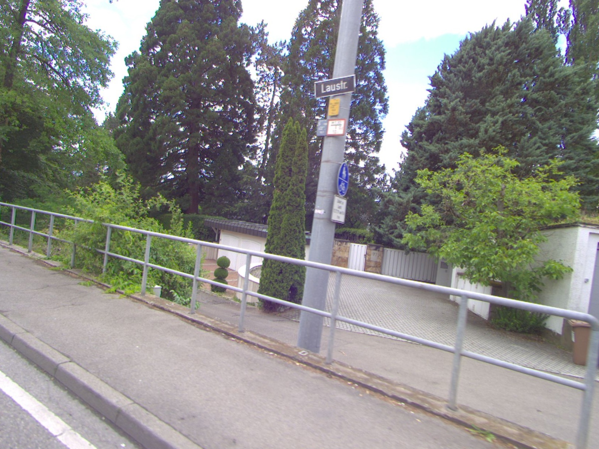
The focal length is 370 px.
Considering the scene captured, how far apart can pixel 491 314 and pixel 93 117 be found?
18895 millimetres

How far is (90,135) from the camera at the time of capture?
15.9 meters

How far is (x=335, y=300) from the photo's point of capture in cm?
1329

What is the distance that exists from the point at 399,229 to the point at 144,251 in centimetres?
1205

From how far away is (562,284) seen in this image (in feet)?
32.7

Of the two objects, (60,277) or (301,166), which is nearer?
(60,277)

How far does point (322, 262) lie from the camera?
4615mm

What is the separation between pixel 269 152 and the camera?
27.2m

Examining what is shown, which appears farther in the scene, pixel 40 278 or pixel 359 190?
pixel 359 190

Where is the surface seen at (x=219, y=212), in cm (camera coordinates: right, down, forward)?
(-644, -90, 2983)

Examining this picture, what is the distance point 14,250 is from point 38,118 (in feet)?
28.5

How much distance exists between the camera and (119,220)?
22.7ft

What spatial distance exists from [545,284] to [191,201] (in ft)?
96.8

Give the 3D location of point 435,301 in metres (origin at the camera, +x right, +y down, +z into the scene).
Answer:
(5.61, 3.04, 15.10)

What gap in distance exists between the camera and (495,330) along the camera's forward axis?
11.1m

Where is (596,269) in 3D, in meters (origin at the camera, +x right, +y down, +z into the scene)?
(7.88, 1.16, 9.71)

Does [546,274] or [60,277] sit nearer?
[60,277]

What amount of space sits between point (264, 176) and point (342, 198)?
26.5m

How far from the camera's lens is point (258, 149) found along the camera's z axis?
98.1 ft

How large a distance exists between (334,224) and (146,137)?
93.4 feet

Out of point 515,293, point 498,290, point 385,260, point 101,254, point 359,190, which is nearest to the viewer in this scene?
point 101,254

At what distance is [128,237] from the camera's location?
21.5 ft

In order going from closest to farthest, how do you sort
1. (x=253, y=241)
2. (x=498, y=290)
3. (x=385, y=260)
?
(x=498, y=290) → (x=385, y=260) → (x=253, y=241)
